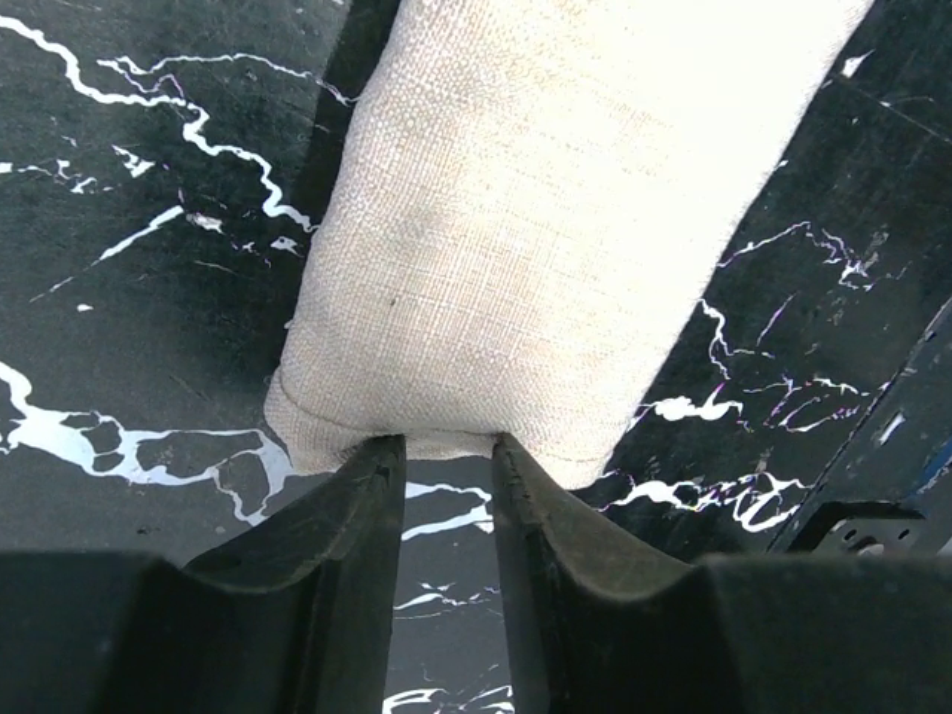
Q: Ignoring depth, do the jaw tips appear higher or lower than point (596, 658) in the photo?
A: higher
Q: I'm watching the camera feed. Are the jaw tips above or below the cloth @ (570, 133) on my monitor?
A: below
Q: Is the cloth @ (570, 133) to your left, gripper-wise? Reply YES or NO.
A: NO
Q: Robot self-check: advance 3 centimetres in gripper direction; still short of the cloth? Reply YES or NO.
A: NO
